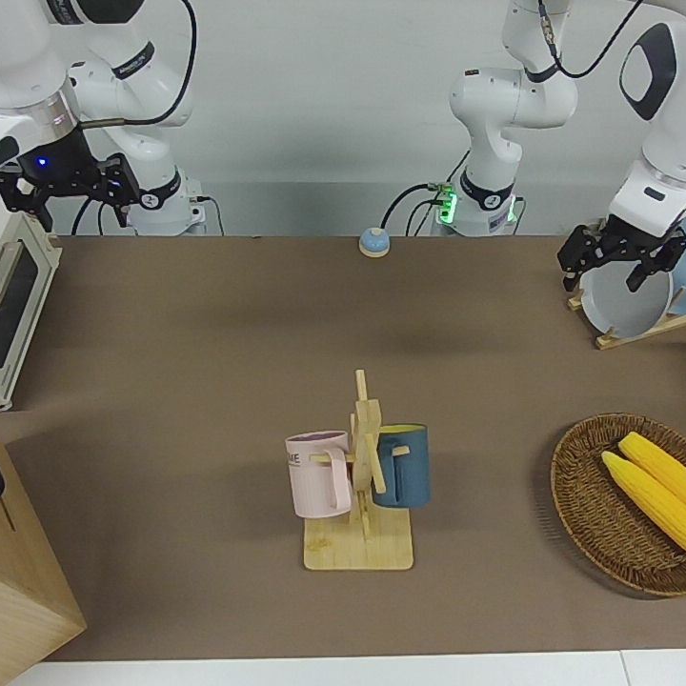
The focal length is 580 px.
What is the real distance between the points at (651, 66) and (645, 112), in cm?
4.7
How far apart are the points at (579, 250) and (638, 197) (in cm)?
11.6
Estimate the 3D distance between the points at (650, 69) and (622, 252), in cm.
21.6
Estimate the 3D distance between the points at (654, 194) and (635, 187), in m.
0.021
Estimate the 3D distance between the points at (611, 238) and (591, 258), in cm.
4.0
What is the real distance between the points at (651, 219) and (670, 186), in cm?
4.5
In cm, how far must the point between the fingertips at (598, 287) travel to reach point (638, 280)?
5.0
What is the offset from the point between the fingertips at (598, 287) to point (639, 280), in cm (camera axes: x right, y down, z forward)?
4.6, -0.7, -2.2
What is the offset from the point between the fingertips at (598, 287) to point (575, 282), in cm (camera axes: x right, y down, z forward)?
-4.6, -0.4, -2.9
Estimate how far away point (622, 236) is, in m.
0.710
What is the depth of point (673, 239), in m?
0.744
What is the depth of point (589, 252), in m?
0.767
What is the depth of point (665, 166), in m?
0.622
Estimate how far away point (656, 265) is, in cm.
77.9
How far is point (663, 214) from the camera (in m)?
0.620
